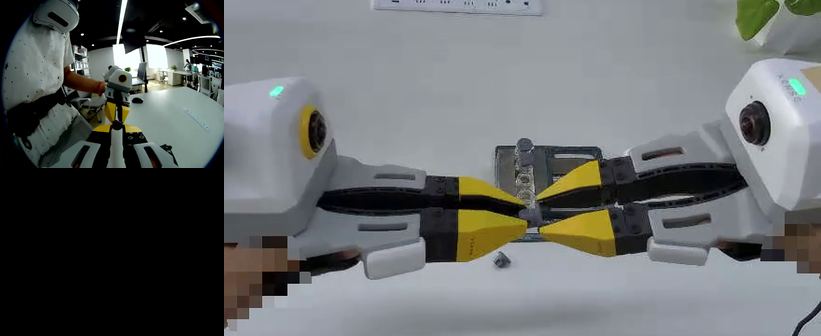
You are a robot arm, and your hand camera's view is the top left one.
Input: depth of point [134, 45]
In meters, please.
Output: 0.799 meters
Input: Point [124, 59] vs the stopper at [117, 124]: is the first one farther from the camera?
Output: yes
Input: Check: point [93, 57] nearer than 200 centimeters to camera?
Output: no
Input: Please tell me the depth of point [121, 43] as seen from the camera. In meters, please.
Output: 3.826 meters
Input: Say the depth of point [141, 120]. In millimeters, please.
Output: 395 millimeters
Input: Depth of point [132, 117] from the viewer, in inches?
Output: 17.2 inches
